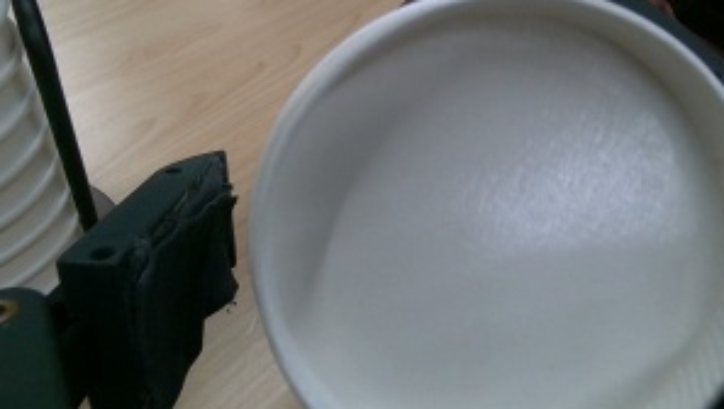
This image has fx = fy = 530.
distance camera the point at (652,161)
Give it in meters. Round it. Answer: 0.07 m or so.
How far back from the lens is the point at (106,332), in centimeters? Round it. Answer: That's 7 cm.
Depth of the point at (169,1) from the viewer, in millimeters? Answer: 403 mm or so.
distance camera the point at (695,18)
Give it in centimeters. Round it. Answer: Maybe 12 cm.
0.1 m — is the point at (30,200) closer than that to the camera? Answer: no
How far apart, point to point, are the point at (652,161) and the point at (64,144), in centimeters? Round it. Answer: Just about 18 cm.
